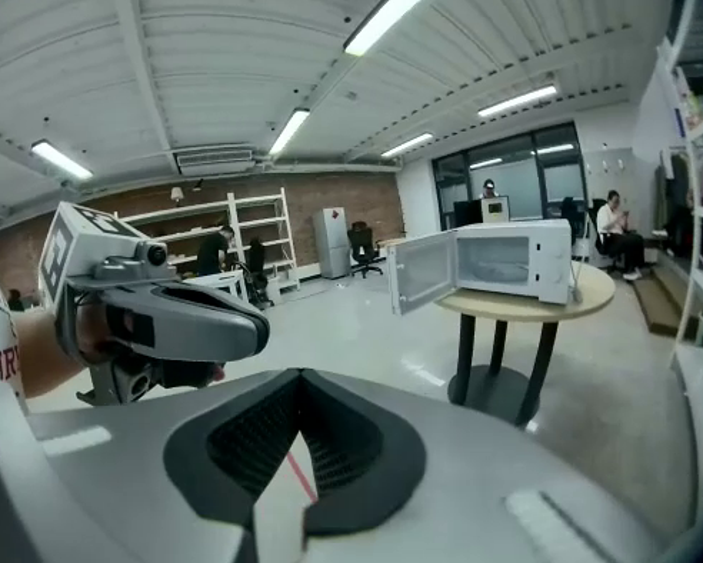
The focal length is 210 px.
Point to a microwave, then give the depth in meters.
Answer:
(x=509, y=262), 0.79 meters
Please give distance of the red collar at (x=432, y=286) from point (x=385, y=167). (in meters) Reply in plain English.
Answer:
This image doesn't seem to have a red collar in it.
